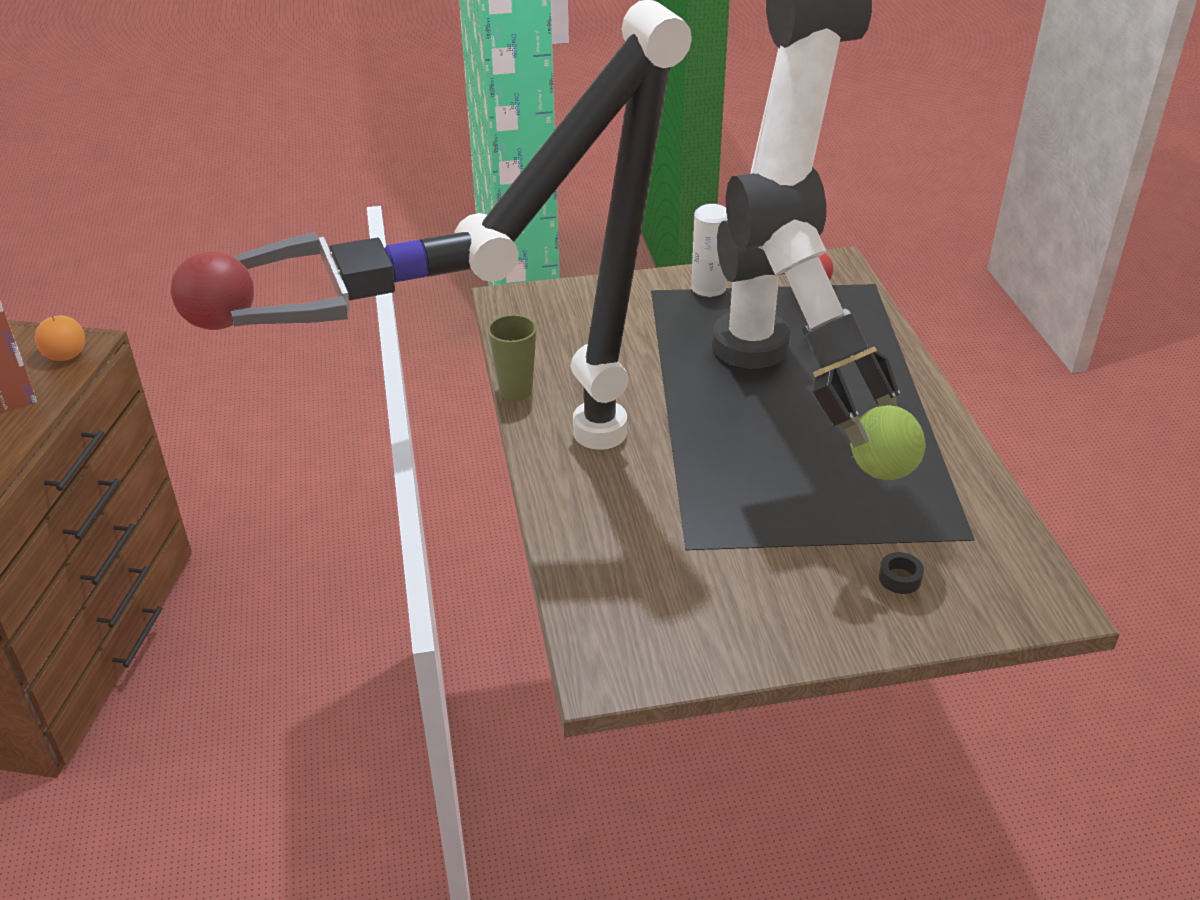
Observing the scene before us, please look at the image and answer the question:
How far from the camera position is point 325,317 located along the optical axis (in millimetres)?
1282

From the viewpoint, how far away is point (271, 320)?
1.273 m

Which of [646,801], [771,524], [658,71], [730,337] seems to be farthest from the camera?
[646,801]

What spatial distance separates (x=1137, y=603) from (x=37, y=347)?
2.123 metres

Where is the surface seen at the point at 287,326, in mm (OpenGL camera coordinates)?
(-813, 321, -3284)

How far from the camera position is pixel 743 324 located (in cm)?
174.9

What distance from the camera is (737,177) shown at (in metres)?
1.408

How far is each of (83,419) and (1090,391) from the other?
225.0 centimetres

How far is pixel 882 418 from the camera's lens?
1.394 metres

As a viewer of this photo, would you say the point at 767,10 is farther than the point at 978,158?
No

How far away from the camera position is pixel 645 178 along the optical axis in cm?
142.9

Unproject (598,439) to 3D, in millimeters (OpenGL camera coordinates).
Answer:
(-2, 13, -1622)

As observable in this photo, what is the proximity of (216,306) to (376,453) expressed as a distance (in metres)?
1.637

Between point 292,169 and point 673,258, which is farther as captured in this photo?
point 292,169

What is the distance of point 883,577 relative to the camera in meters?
1.441

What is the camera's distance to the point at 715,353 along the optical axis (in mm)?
1791

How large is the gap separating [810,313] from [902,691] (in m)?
1.149
